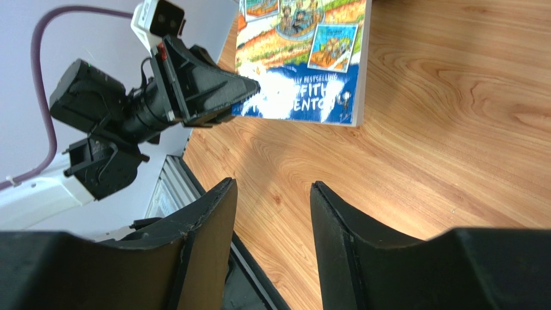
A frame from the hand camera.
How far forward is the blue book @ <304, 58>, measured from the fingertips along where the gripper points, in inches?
5.7 in
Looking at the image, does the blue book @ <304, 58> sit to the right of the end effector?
yes
